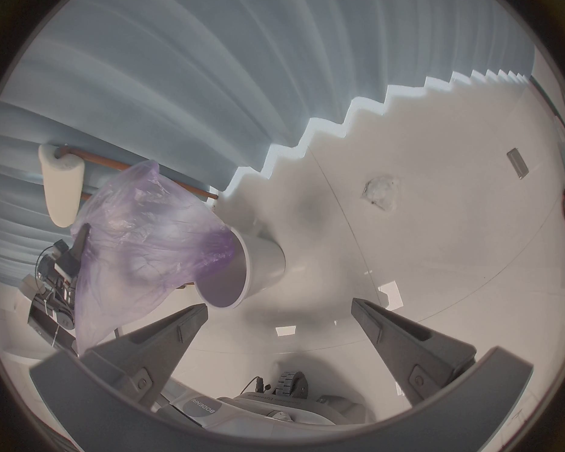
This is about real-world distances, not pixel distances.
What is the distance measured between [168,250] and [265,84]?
0.473 meters

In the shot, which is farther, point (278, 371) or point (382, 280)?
point (278, 371)

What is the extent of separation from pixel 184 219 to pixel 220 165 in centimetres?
43.0

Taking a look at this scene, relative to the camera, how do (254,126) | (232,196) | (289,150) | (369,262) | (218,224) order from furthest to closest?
(232,196) > (289,150) > (254,126) > (369,262) > (218,224)

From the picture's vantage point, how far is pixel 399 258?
389mm

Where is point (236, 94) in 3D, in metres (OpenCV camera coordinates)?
(-0.136, -0.388, 0.378)

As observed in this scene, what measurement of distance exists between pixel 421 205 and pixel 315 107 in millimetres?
485

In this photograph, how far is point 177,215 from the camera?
27.7 centimetres

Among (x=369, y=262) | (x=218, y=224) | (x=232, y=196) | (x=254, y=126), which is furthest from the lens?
(x=232, y=196)

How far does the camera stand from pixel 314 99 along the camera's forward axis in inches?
17.80

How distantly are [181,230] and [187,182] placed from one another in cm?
45.5

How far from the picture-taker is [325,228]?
1.661ft

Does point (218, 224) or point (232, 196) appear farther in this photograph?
point (232, 196)

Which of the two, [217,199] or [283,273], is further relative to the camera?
[217,199]

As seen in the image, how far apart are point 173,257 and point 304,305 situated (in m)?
0.415

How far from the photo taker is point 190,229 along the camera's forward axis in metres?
0.303

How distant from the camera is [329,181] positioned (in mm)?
527

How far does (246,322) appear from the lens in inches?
22.86

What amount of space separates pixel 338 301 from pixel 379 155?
0.496 m

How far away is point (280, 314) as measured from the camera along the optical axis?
0.523 m

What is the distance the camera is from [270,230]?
0.600 metres

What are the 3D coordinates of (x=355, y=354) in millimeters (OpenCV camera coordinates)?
(230, 401, 383)

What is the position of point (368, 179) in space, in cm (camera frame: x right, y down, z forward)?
(27.8, -15.2, 46.6)
